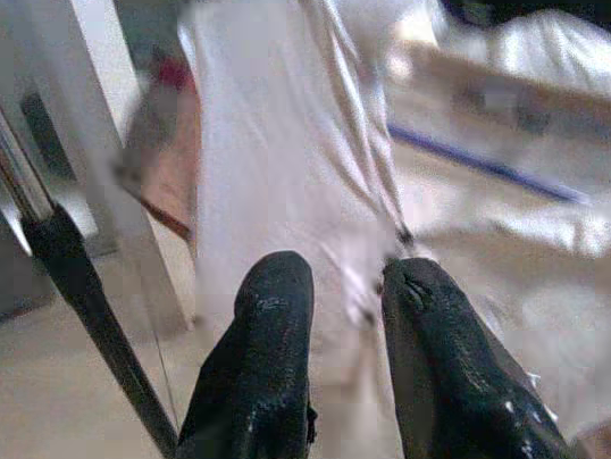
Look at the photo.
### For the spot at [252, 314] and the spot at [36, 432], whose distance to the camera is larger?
the spot at [36, 432]

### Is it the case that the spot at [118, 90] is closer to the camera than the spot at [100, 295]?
no

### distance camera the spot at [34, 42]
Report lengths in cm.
roughly 93.9cm

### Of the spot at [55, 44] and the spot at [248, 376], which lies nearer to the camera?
the spot at [248, 376]

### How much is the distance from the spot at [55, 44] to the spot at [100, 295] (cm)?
roughly 73.3cm

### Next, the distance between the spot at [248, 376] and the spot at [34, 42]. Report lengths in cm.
roughly 110.1cm

